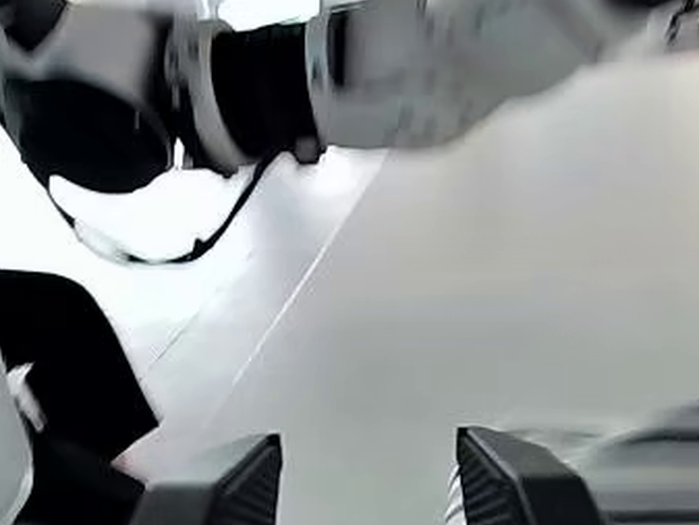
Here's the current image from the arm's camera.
the spot at pixel (465, 387) rearward offset from the spot at pixel (529, 461)	8.2 inches
depth separation the spot at pixel (610, 1) to the spot at pixel (417, 102)	2.1 inches
dist the spot at pixel (610, 1) to the spot at pixel (417, 102)	3.6 inches
the spot at pixel (156, 67) depth estimate	13.2 inches
estimated depth of the spot at pixel (142, 63)	12.9 inches
the spot at pixel (324, 30) camera depth	12.7 inches
the spot at pixel (156, 67) to the spot at pixel (324, 30) dist	3.3 inches
